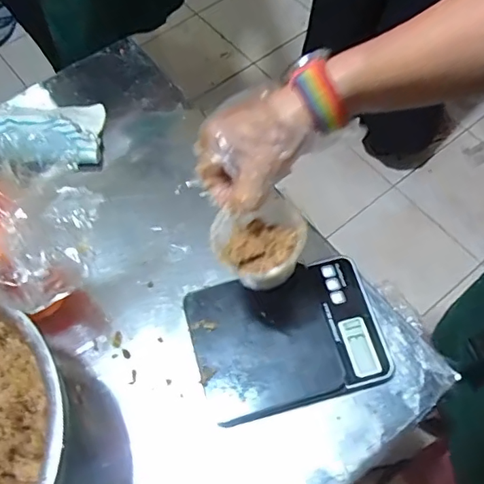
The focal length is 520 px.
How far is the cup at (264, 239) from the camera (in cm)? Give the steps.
Edges: (219, 210), (285, 282)
True size: about 7.7 cm
Size in pixels = sqrt((285 - 219)^2 + (282 - 210)^2) = 98 px
Depth = focal length * true size / size in pixels = 520 * 7.7 / 98 = 40.9 cm
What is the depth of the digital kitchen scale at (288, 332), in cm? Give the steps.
Edges: (196, 363), (372, 313)
True size: about 17.6 cm
Size in pixels = sqrt((372 - 196)^2 + (363 - 313)^2) = 183 px
Depth = focal length * true size / size in pixels = 520 * 17.6 / 183 = 50.0 cm
